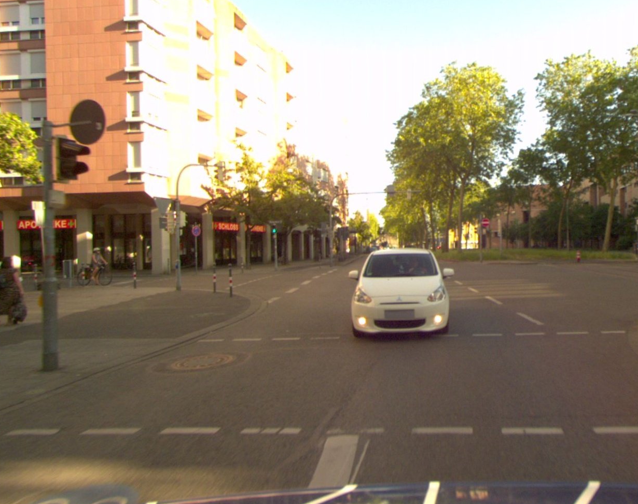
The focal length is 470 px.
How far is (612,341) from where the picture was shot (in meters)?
6.72

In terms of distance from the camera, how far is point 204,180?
34419 millimetres

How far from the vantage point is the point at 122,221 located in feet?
134

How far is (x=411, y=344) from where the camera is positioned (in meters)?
7.78

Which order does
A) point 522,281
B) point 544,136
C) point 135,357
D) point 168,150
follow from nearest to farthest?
1. point 135,357
2. point 522,281
3. point 168,150
4. point 544,136

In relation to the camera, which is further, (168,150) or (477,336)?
(168,150)

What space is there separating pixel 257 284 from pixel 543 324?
1543 centimetres

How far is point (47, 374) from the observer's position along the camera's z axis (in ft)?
24.0

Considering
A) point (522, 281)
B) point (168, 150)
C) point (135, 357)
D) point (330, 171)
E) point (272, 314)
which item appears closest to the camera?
point (135, 357)

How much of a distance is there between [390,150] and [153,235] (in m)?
30.0

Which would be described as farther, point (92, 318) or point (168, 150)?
point (168, 150)

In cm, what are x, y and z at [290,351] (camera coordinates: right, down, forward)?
(-35, 164, 819)

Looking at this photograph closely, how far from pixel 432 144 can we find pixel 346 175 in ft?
100

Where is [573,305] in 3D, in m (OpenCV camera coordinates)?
(6.36, 1.35, 10.63)

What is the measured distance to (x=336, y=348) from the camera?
803 centimetres

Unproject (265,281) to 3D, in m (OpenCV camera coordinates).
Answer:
(-2.09, 1.37, 23.37)

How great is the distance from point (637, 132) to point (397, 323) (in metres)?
38.4

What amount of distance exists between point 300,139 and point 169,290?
3604 cm

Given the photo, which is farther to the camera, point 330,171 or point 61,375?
point 330,171

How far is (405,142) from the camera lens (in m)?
42.0

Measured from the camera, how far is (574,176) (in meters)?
40.9

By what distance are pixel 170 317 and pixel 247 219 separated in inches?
902

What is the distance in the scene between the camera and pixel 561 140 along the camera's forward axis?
41.1 metres
